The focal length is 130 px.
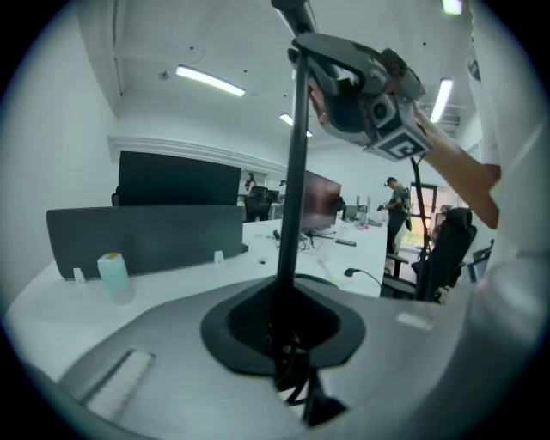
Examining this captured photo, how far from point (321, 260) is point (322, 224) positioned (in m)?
0.39

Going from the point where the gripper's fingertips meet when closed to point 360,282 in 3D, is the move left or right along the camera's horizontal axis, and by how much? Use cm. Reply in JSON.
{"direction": "right", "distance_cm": 33.6}

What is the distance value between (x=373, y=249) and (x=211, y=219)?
1.03m

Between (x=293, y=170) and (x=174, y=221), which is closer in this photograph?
(x=293, y=170)

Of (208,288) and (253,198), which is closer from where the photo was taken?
(208,288)

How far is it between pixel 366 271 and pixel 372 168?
12.231ft

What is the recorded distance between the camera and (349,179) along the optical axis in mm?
3509

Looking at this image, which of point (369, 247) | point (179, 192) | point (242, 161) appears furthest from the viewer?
point (242, 161)

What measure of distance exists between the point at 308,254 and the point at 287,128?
14.559 feet

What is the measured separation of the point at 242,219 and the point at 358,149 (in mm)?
4217

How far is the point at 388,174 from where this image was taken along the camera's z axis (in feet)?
8.93

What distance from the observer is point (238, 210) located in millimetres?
578

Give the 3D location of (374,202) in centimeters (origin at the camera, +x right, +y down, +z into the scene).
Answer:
(270.7, -43.5, 307.3)

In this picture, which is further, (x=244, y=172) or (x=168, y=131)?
(x=244, y=172)

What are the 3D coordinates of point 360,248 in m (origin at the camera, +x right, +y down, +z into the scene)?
(0.593, 0.217, 0.807)

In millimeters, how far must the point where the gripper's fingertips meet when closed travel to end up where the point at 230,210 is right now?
497

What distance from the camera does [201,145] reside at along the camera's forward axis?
93.65 inches

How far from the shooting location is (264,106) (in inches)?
105.36

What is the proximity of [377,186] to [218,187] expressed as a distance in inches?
153.85

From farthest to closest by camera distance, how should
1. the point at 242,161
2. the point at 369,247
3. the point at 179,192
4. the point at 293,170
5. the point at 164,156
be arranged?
1. the point at 242,161
2. the point at 369,247
3. the point at 179,192
4. the point at 164,156
5. the point at 293,170

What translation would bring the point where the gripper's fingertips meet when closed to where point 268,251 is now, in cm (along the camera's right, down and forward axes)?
(-5.2, 13.7, 61.6)

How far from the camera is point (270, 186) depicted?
15.201 feet

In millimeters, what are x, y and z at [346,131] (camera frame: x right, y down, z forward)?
(86, -106, 130)

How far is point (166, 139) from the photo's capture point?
1.84m

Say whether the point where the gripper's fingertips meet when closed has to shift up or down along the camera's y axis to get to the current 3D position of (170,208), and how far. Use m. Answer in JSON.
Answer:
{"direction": "up", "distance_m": 0.088}

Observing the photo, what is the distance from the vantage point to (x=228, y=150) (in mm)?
2850

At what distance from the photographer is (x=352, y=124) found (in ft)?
0.39
